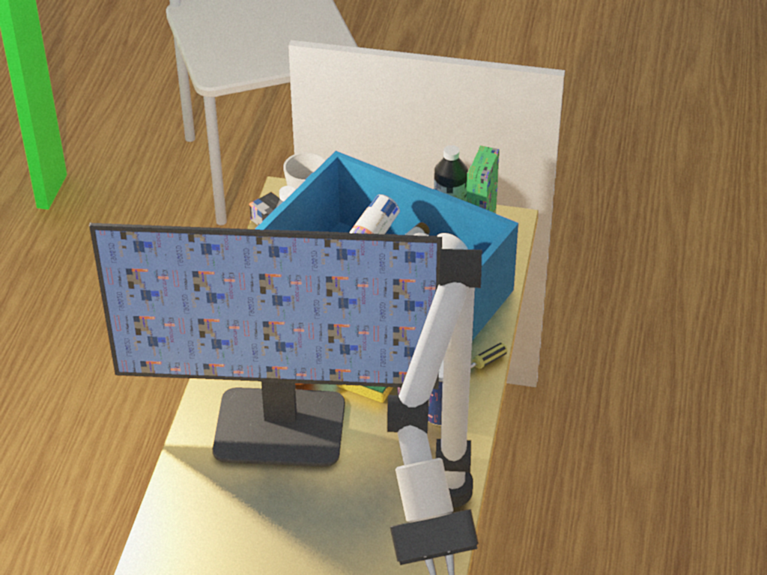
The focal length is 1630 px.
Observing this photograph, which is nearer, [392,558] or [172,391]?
[392,558]

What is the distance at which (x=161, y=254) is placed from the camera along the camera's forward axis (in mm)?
2575

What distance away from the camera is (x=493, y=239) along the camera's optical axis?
9.923ft

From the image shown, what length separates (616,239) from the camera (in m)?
4.383

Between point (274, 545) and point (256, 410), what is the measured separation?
29.0 centimetres

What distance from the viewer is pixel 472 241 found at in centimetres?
306.0

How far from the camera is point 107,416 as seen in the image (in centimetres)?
393.2

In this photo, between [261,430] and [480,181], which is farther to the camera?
[480,181]

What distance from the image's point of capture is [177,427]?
2.852 meters

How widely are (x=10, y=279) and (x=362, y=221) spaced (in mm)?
1594

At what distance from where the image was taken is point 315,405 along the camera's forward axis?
287.5cm

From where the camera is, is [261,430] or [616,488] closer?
[261,430]

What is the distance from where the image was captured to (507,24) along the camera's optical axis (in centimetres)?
511.1

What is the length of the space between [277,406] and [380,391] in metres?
0.186

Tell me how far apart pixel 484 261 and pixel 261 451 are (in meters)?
0.519

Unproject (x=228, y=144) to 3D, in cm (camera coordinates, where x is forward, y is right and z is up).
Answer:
(468.3, -44.6, 40.9)

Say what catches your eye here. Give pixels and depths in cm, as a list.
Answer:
- monitor [267,323]: 266.6 cm

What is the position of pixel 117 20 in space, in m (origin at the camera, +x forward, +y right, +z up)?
(5.136, -0.835, 0.840)
